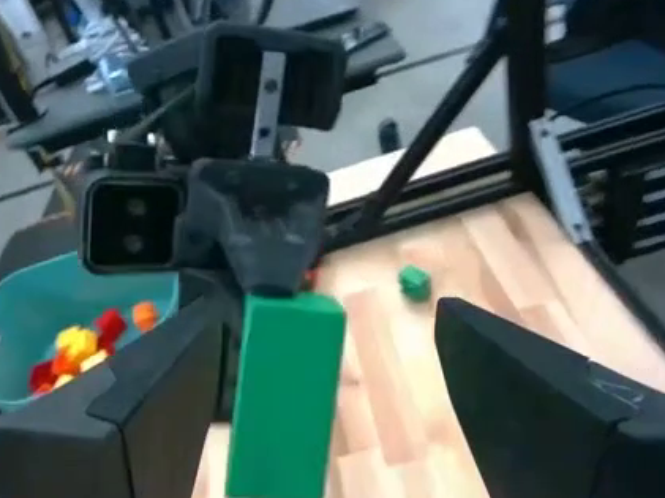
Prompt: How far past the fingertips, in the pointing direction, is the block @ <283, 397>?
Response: approximately 2.4 cm

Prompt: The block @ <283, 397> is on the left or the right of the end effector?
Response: left

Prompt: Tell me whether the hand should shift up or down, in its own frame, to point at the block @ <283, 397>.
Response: down

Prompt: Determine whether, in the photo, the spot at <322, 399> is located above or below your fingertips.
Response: below

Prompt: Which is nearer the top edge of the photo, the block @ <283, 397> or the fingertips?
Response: the fingertips

